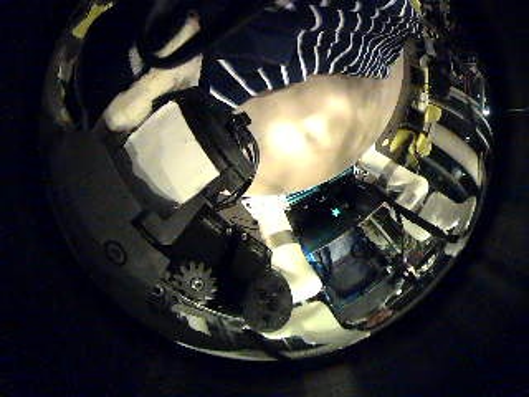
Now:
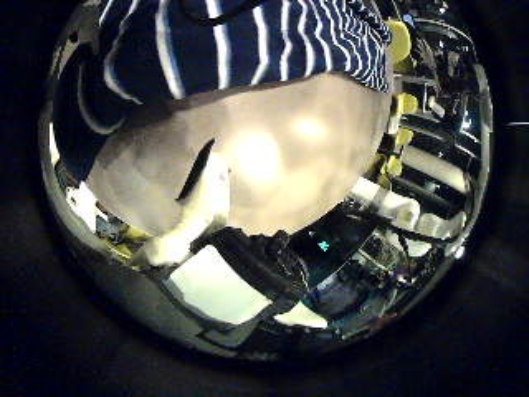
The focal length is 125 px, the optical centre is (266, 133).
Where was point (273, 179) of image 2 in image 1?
[276, 141]
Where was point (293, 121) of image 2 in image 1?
[285, 102]
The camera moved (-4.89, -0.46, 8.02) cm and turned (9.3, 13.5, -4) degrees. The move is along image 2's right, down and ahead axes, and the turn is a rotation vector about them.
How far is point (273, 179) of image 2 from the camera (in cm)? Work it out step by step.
Match in image 1: (276, 141)
Lens distortion: small
Corrected for the turn = (276, 141) rotated by (-9.3, -13.5, 4) degrees = (245, 162)
Parallax in x = 245 - 273 = -28 px
Pixels from centre = 245 - 266 = -21 px
Depth = (focal length × move right - pixels from centre × move ahead) / parallax = (125 × (-4.89) - (-21) × 8.02) / (-28) = (-611.25 - (-168.42)) / (-28) = -442.83 / (-28) = 15.8 cm
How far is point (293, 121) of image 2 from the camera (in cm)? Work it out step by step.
Match in image 1: (285, 102)
Lens distortion: small
Corrected for the turn = (285, 102) rotated by (-9.3, -13.5, 4) degrees = (257, 123)
Parallax in x = 257 - 293 = -36 px
Pixels from centre = 257 - 266 = -9 px
Depth = (focal length × move right - pixels from centre × move ahead) / parallax = (125 × (-4.89) - (-9) × 8.02) / (-36) = (-611.25 - (-72.18)) / (-36) = -539.07 / (-36) = 15.0 cm
